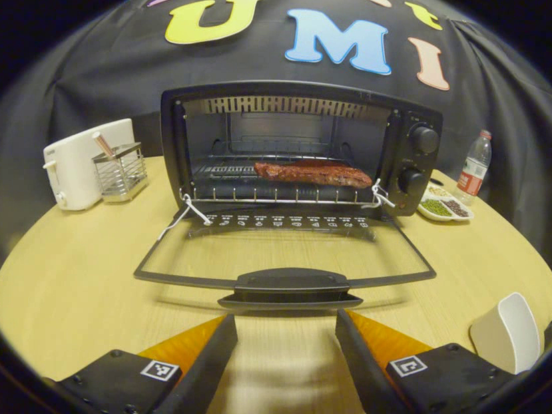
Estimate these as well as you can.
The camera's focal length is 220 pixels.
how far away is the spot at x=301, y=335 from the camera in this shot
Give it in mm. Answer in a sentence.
The z-distance from the camera to the spot at x=301, y=335 is 147 mm.
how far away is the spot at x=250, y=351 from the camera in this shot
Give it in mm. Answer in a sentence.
The depth of the spot at x=250, y=351 is 132 mm.
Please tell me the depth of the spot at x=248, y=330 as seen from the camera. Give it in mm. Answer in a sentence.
The estimated depth of the spot at x=248, y=330 from the camera is 151 mm.
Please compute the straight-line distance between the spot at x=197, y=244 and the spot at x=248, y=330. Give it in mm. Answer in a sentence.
The spot at x=248, y=330 lies at a distance from the spot at x=197, y=244 of about 141 mm.
